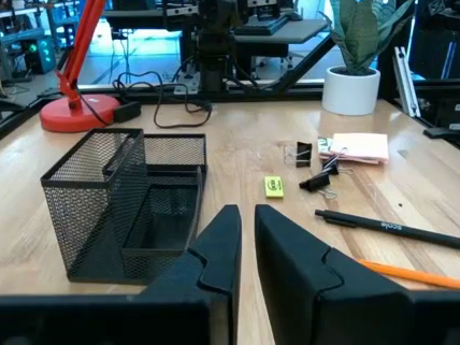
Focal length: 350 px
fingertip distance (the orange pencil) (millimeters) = 249
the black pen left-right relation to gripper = right
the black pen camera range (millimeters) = 356
